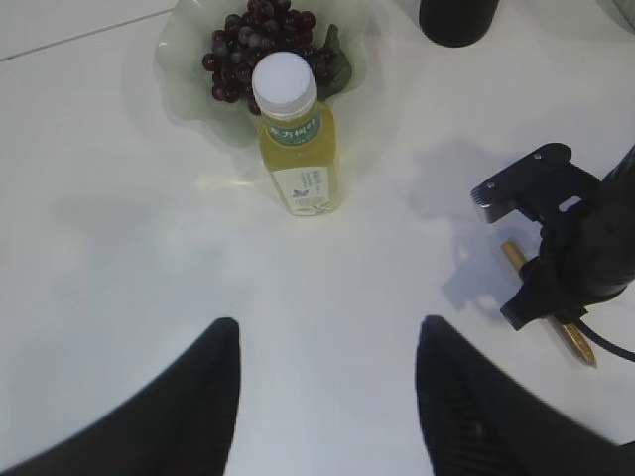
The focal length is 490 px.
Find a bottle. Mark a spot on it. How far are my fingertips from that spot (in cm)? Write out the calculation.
Where the fingertips would meet: pixel (327, 350), depth ≈ 12.0 cm
Bottle: pixel (296, 134), depth ≈ 34.2 cm
Forward = object depth − fingertip depth = 34.2 − 12.0 = 22.2 cm
Right of the fingertips ≈ -1.8 cm
Down from the fingertips ≈ -9.3 cm
Distance = √(forward² + right² + down²) = √(22.2² + (-1.8)² + (-9.3)²) = 24.1 cm
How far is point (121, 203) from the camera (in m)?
0.520
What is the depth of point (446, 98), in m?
0.522
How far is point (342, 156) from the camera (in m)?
0.514
